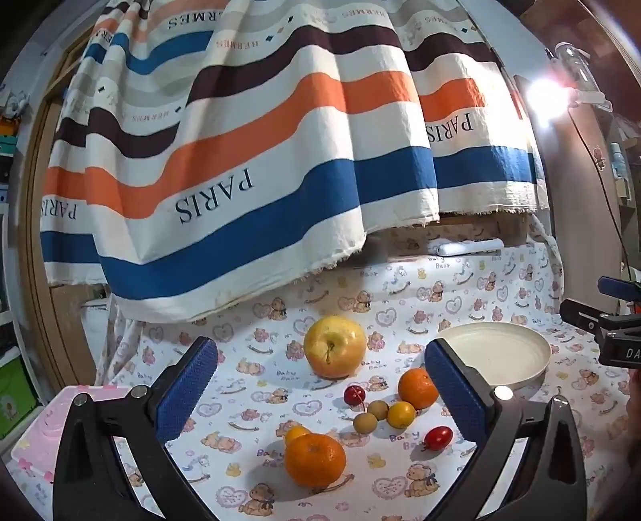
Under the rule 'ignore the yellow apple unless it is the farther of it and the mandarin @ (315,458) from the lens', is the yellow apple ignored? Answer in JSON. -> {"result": "no"}
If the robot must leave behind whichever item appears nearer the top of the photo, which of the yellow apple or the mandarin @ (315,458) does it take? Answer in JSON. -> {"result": "the mandarin"}
